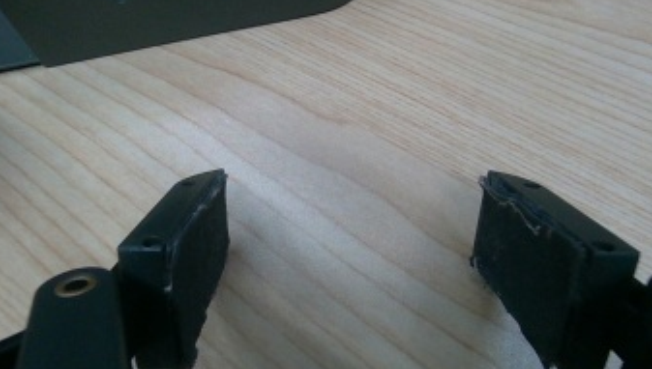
From this vantage point, how far off is the point at 31,2, in mm? A rough figure will do. Just the number.
114
Now determine: the point at 548,238 or the point at 533,145, which is farther from the camera?
point at 533,145
What distance is there between the point at 31,2 and the point at 548,238, in mm? A rough figure will do. Just the number.
141
